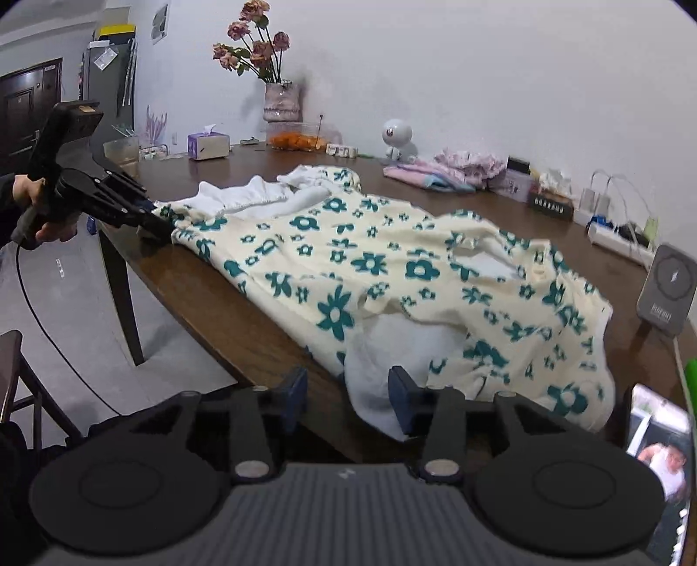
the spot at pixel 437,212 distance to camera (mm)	465
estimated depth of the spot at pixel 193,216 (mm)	325
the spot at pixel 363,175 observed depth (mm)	671
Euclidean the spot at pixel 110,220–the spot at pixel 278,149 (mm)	806
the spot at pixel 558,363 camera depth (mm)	156
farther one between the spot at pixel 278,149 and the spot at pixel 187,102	spot at pixel 187,102
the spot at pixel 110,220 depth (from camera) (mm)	276
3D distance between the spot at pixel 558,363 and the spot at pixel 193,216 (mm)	364
